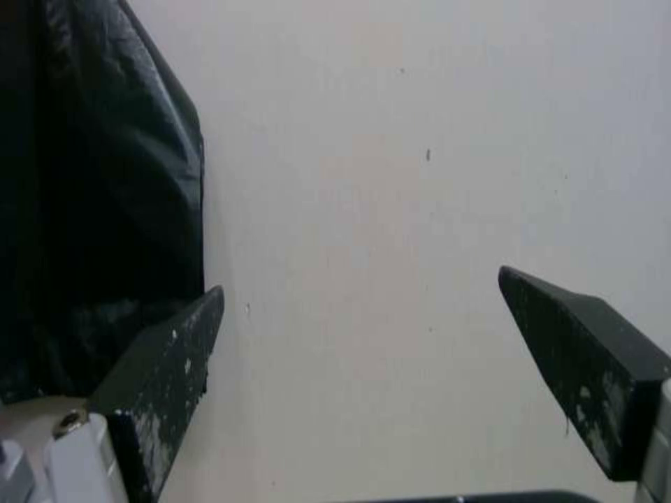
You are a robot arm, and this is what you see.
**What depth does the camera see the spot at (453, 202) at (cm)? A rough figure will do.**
42 centimetres

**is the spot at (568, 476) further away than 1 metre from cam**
no

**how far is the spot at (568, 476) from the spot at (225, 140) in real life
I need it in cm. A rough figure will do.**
56 centimetres

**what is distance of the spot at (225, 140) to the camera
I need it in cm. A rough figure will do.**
39 centimetres

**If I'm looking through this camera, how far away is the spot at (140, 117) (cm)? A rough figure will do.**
33 centimetres

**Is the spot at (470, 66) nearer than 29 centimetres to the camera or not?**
no

